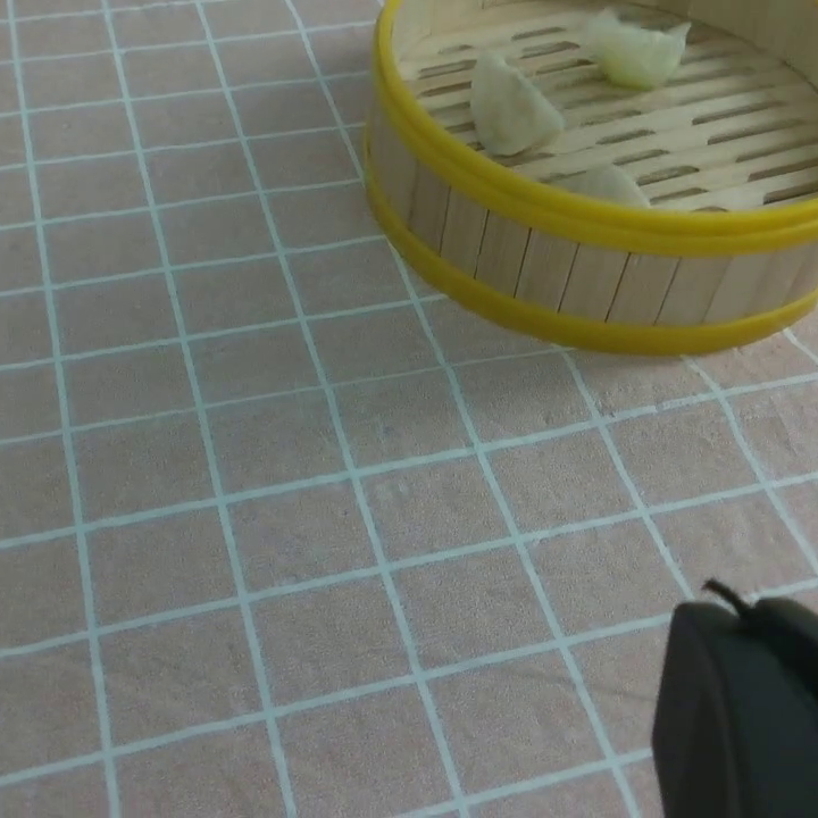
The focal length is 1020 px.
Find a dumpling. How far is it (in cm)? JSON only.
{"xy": [516, 115], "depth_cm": 42.4}
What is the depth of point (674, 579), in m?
0.345
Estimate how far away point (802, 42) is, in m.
0.463
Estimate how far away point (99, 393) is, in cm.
38.3
